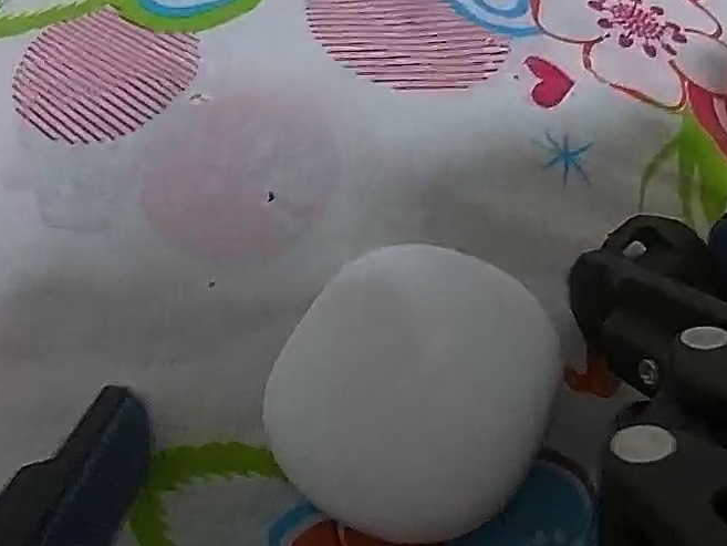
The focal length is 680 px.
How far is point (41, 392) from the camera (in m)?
0.119
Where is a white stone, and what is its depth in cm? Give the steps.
Pixel: (412, 391)
Endpoints: (339, 523), (490, 263)
Apparent span = √((490 - 339)² + (523 - 263)²) = 301 px
Physical span ≈ 5.0 cm
Distance from the camera = focal length · physical span / apparent span = 680 · 5.0 / 301 = 11.3 cm
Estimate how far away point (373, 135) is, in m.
0.164
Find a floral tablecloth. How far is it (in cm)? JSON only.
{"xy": [255, 106], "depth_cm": 16.6}
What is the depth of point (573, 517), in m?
0.113
